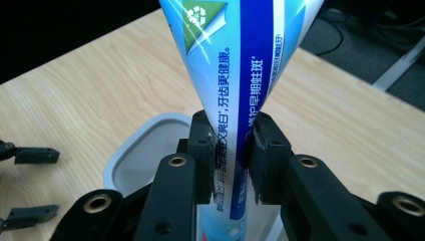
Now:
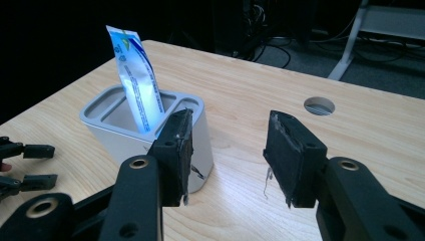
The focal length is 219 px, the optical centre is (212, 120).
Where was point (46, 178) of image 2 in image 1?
[43, 213]
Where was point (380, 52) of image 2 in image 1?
out of view
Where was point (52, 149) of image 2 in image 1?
[56, 154]
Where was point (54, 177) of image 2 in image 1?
[54, 210]
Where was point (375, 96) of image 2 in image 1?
out of view
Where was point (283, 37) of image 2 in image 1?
[340, 11]
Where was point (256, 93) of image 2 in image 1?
[349, 131]
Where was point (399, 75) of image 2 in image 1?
out of view
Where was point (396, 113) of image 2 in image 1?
out of view
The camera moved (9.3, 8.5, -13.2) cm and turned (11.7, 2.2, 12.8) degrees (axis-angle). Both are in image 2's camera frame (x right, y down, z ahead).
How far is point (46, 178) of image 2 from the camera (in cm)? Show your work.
Match in image 1: (43, 213)
Lens distortion: small
Without the rotation = (43, 213) rotated by (-11.7, -2.2, -12.8) degrees = (38, 321)
Disparity in y = 321 - 178 = 143 px
Pixels from centre = 321 - 120 = 201 px
Depth = (focal length * move down - pixels from centre * move ahead) / disparity = (219 * 8.5 - 201 * (-13.2)) / 143 = (1861.5 - (-2653.2)) / 143 = 4514.7 / 143 = 31.6 cm
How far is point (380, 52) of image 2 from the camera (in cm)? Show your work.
Match in image 1: out of view, so can't triangulate
Depth ≈ 159.0 cm
